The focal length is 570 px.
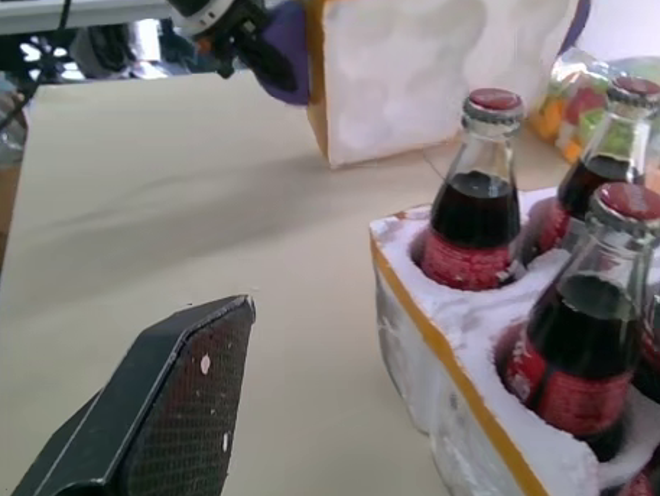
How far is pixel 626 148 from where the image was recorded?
11.45 inches

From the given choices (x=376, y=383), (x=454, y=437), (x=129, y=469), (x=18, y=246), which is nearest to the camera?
(x=129, y=469)

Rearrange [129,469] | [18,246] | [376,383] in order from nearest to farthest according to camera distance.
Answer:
[129,469]
[376,383]
[18,246]

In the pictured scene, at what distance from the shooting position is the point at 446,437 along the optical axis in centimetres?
27.3

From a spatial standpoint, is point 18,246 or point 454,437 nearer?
point 454,437

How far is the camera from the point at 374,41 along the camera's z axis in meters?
0.476

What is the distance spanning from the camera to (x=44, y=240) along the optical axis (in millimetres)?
498

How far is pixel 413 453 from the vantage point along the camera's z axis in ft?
1.046

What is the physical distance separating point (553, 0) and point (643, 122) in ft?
0.899

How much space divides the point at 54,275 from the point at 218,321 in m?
0.425

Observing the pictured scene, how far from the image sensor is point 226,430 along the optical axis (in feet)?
0.283

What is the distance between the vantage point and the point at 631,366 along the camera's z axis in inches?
8.37

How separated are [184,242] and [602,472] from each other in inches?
14.53

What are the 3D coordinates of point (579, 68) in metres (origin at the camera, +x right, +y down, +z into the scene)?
(0.251, -0.180, 0.561)

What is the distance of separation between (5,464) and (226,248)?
22.2 cm

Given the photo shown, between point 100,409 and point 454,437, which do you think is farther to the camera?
point 454,437

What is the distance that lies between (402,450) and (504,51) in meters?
0.387

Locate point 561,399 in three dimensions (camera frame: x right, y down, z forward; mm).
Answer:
(92, 60, 216)

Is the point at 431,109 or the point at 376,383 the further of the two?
the point at 431,109

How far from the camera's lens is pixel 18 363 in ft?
1.277

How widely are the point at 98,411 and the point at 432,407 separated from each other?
0.792ft

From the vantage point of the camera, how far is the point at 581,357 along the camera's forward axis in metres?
0.207

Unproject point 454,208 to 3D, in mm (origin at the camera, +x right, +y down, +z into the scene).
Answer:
(61, -19, 275)
